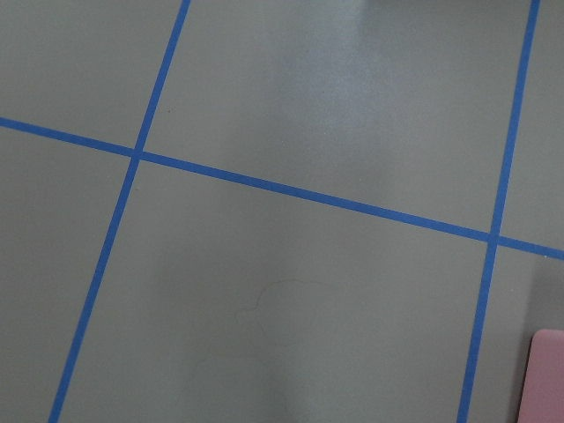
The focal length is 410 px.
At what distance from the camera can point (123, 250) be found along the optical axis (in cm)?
43.4

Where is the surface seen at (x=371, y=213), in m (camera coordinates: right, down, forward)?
(0.096, 0.004, 0.439)

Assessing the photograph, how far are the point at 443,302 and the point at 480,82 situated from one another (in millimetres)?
250

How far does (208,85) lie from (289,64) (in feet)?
0.311

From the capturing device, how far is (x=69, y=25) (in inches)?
18.33

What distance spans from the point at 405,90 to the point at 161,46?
0.282 m

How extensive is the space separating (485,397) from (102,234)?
0.433 meters

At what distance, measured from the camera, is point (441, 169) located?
44.6 cm

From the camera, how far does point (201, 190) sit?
443mm

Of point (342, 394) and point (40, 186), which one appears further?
point (40, 186)

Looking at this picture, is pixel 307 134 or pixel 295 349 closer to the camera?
pixel 295 349

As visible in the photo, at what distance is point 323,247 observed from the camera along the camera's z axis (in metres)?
0.435

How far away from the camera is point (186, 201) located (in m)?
0.441

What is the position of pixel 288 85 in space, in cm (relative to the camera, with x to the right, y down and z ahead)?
(0.7, -14.0, 45.9)

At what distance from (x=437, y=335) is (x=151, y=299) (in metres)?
0.301

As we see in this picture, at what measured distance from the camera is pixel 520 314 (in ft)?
1.391

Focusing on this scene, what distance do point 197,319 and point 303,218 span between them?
0.503 ft

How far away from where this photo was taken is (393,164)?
17.59 inches

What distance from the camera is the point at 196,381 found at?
41.6cm

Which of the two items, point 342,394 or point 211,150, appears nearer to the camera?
point 342,394

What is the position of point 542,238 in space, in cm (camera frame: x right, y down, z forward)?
(27.9, 3.1, 43.5)
